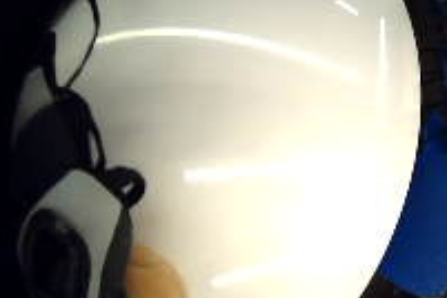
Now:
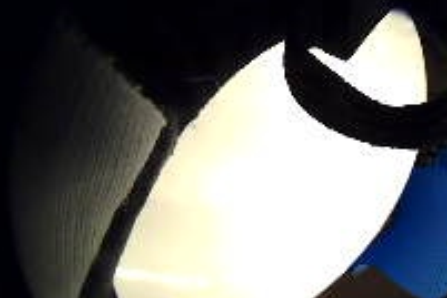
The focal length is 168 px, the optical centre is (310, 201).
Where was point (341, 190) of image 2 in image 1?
[318, 279]
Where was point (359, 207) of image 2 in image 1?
[346, 278]
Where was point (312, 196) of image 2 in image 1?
out of view
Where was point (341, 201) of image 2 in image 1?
[320, 289]
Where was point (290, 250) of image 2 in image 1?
out of view
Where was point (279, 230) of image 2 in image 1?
out of view
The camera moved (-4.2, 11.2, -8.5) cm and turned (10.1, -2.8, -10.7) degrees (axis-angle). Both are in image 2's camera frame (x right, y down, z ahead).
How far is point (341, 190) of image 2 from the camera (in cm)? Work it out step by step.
In image 1: (318, 279)
Lens distortion: too large to triangulate
Depth ≈ 21.6 cm
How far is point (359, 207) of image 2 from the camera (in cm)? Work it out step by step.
In image 1: (346, 278)
Lens distortion: too large to triangulate
Depth ≈ 23.8 cm
